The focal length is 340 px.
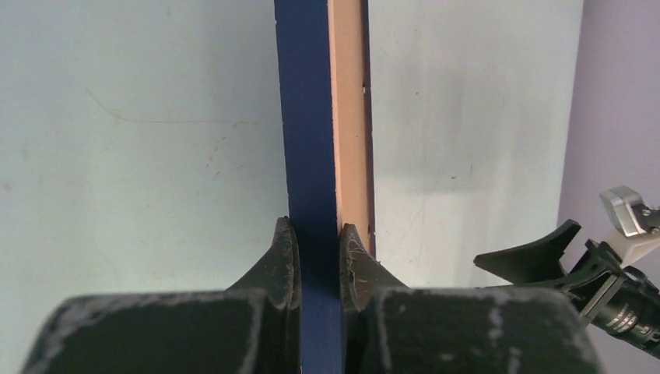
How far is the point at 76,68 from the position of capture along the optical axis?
301 mm

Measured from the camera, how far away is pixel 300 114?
0.364 feet

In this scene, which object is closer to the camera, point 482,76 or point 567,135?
point 482,76

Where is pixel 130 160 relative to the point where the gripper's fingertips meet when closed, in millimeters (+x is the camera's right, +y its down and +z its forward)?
(-199, -46, 181)

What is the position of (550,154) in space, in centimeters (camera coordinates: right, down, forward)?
(48.0, -7.4, 72.6)

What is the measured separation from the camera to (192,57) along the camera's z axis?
348 mm

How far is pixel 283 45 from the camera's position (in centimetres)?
10.7

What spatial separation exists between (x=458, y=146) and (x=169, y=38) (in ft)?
1.497

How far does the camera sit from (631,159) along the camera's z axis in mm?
686

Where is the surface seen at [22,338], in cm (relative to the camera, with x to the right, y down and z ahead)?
(-28.4, 13.7, 30.5)

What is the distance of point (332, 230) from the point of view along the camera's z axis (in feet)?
0.387

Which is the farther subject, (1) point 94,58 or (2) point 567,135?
(2) point 567,135

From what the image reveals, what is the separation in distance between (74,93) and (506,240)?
727 mm

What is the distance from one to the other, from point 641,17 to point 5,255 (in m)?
1.069

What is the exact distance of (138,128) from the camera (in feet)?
1.088

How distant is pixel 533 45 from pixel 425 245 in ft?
1.490

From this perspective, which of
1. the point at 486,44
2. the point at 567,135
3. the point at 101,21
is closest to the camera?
the point at 101,21

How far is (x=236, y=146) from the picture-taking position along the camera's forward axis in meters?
0.382

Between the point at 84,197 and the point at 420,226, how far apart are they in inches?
17.73

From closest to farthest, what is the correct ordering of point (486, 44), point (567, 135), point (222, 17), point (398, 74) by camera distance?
point (222, 17) → point (398, 74) → point (486, 44) → point (567, 135)

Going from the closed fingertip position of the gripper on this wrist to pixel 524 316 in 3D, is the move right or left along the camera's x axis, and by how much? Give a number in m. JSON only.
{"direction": "right", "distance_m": 0.020}

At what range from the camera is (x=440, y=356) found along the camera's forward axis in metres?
0.030

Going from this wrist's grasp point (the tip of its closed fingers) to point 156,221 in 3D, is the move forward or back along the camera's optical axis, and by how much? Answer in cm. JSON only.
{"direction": "forward", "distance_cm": 20.0}

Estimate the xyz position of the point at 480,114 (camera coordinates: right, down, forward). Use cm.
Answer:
(26.5, -13.1, 59.2)

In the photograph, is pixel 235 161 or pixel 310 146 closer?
pixel 310 146

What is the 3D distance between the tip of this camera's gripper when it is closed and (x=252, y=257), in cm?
28.3
